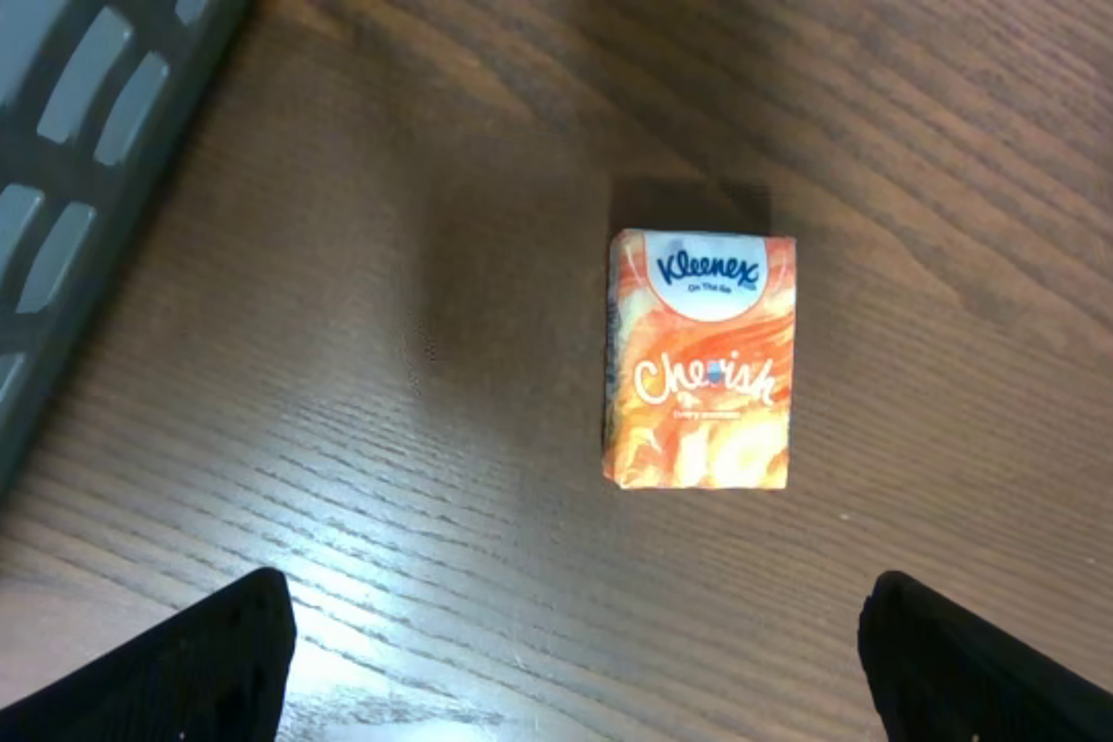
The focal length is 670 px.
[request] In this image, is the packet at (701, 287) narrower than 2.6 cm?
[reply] no
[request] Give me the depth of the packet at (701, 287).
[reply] 190 mm
